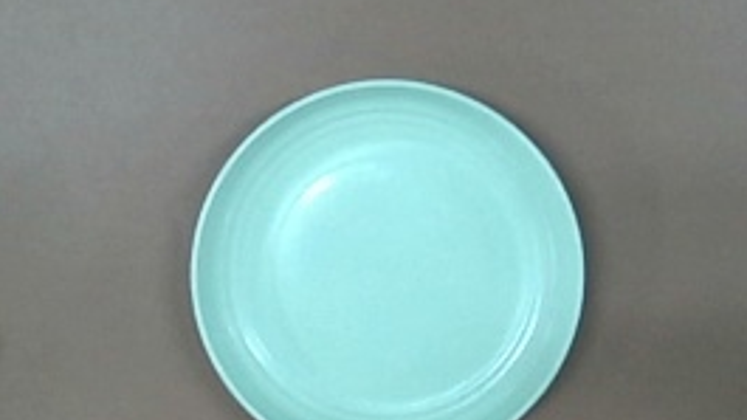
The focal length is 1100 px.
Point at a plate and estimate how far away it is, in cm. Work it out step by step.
Position in the image: (387, 266)
Edges: (193, 273), (582, 273)
Size in the image = 582 - 193 = 389 px
True size ~ 19.7 cm
Depth = focal length * true size / size in the image = 1100 * 19.7 / 389 = 55.7 cm
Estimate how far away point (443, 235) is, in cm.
56.6
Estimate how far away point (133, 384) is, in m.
0.589
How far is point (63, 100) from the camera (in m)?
0.567
